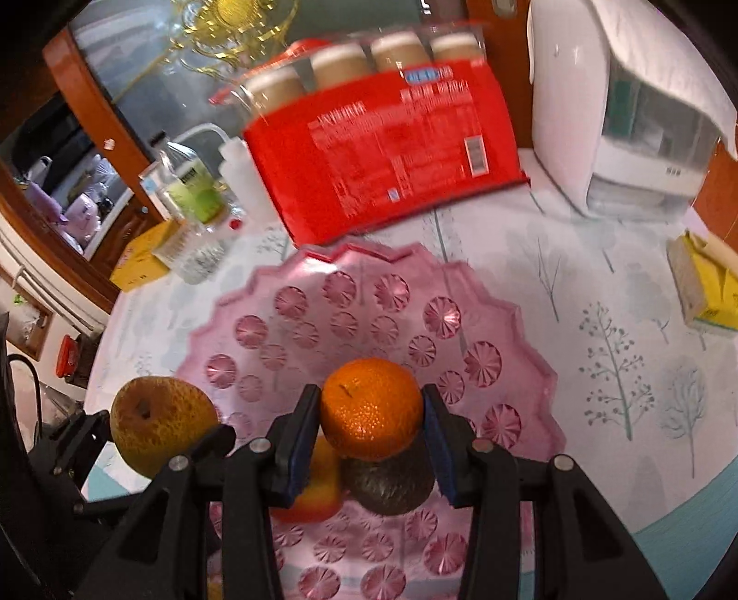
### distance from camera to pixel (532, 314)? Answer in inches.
8.7 inches

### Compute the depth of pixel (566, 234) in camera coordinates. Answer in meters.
0.248 meters

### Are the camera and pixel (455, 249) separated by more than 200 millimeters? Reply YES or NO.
YES

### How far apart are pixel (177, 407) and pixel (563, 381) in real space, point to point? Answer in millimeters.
268 millimeters

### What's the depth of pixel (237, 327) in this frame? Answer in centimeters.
22.3 centimeters

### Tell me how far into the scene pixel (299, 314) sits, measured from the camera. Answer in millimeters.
234 millimeters

